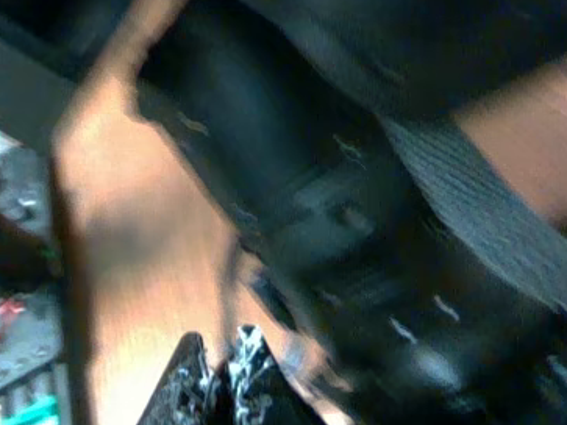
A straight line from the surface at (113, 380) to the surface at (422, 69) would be 343 mm long.
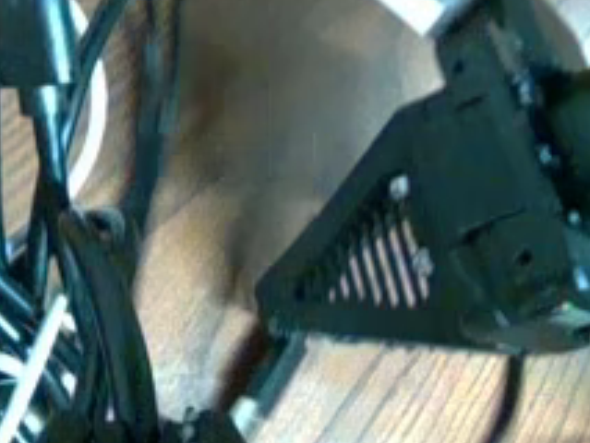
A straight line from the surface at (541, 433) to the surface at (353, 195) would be 163 mm long.
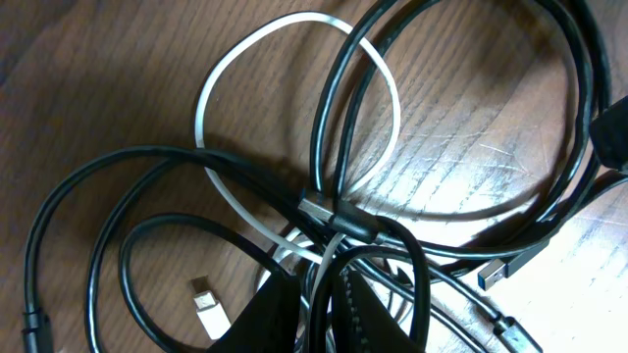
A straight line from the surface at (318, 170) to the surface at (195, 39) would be 72 mm long.
